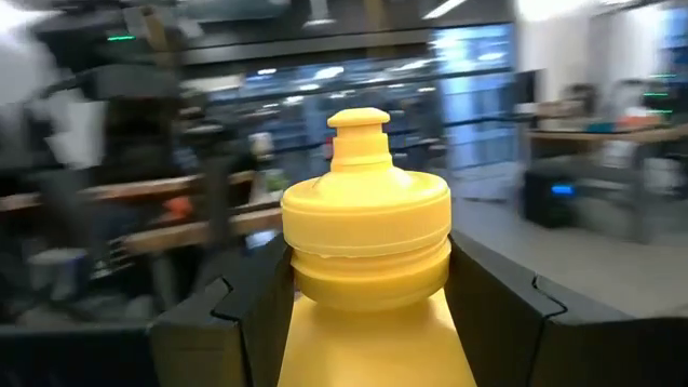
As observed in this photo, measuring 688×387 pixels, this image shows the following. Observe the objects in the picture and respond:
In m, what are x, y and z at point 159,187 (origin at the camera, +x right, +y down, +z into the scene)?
(-0.145, -0.005, 0.274)

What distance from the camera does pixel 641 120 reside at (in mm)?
2967

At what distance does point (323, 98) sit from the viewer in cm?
443.3

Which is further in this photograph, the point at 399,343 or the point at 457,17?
the point at 457,17

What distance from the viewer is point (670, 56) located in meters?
3.344

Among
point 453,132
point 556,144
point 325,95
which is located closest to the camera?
point 556,144

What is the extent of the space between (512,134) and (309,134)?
114.34 inches

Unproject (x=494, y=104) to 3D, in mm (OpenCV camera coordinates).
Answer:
(2103, -1249, 4910)

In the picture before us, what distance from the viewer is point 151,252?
1.629 metres

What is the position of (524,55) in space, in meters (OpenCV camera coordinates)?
(2.298, -1.754, 4.444)

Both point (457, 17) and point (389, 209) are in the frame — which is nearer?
point (389, 209)

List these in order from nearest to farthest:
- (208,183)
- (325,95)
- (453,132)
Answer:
(208,183) < (325,95) < (453,132)

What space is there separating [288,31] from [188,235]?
3.371 metres

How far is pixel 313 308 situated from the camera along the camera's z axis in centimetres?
9.2

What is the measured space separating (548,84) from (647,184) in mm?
1800

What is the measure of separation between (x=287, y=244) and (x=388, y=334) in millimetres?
34

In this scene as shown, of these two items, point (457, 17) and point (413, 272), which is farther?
point (457, 17)

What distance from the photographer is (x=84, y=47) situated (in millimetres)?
258

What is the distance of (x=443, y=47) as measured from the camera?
464.9cm

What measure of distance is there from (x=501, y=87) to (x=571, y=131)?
74.31 inches

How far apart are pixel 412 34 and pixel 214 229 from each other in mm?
4875

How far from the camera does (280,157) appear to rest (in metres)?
4.415

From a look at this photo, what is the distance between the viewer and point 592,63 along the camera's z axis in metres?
3.831
